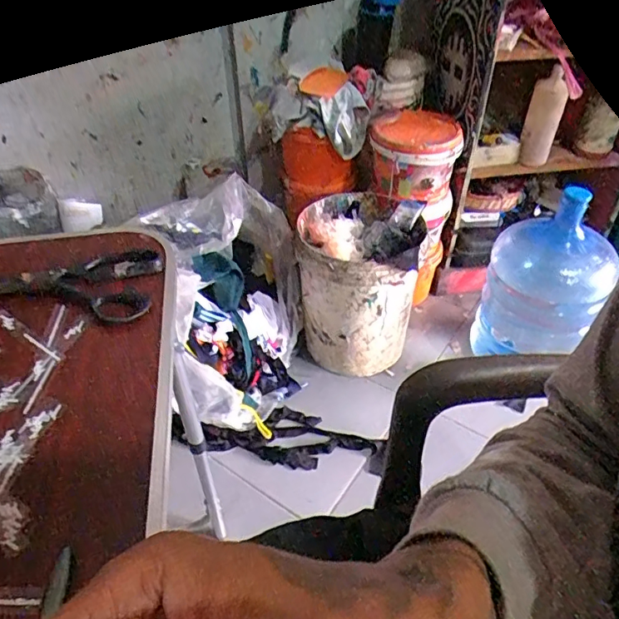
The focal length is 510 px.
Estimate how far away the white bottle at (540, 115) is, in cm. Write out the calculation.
Endpoints: (560, 64), (527, 167)
Real span: about 25.8 cm
Span in pixels = sqrt((560 - 527)^2 + (167 - 64)^2) = 108 px
Distance from the camera = focal length * real span / span in pixels = 510 * 25.8 / 108 = 121.8 cm
